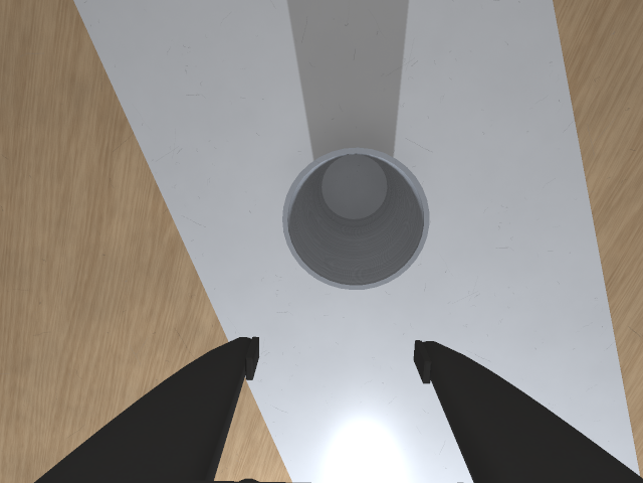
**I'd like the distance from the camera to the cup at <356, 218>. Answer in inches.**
Roughly 14.4 inches

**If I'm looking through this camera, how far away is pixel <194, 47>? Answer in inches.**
Roughly 13.3 inches

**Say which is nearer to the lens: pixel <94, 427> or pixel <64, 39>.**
Pixel <64, 39>

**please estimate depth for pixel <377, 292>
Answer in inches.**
Roughly 15.3 inches

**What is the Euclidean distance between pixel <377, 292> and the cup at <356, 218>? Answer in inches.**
Roughly 2.8 inches

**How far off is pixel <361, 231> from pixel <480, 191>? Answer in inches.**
Roughly 4.1 inches

